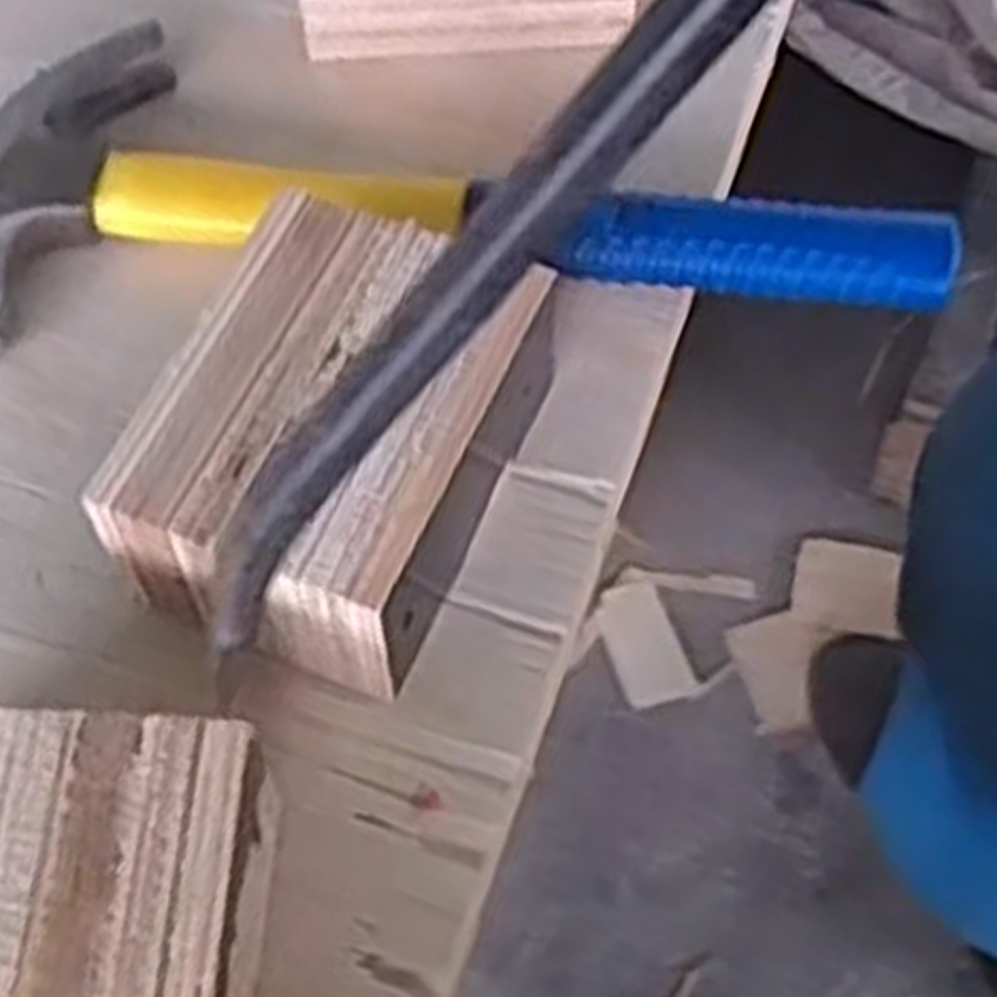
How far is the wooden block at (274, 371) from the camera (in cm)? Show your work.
Endpoints: (435, 237), (274, 654)
True size ~ 13.1 cm
Apparent size = sqrt((435 - 274)**2 + (654 - 237)**2) = 447 px
Focal length ~ 1660 px
Depth = focal length * true size / apparent size = 1660 * 13.1 / 447 = 48.6 cm
